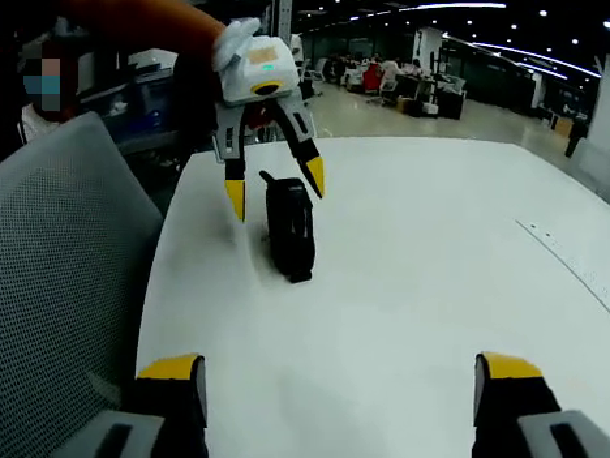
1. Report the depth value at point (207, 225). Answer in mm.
~381 mm.
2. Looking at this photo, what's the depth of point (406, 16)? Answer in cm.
~472.5 cm.
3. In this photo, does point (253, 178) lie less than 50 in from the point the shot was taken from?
Yes.
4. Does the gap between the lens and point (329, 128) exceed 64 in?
Yes.
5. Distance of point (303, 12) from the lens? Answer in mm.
~5185 mm.
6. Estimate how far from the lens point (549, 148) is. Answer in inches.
~139.9 in.
